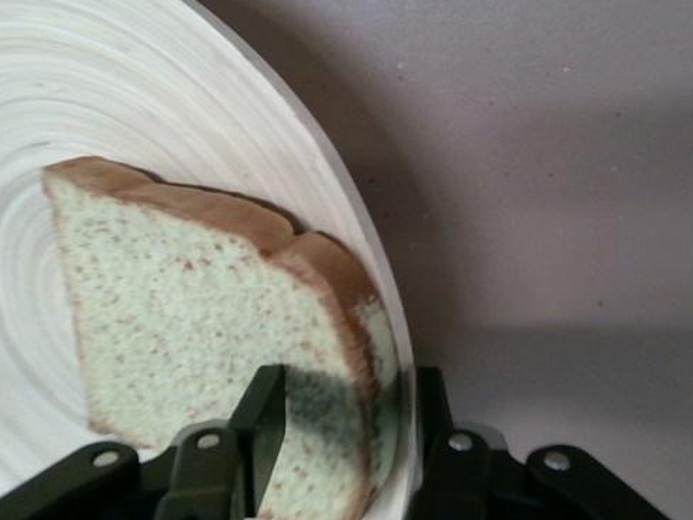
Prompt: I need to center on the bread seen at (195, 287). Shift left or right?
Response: left

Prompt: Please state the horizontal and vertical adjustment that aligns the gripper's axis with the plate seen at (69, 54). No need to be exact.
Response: left by 10 cm; up by 11 cm

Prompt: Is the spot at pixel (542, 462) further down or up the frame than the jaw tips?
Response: down

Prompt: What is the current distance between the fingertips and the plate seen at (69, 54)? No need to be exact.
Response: 15 cm

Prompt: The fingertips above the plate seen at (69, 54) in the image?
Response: no

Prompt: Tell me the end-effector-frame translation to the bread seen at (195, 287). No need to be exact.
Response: left by 5 cm; up by 3 cm; forward by 1 cm

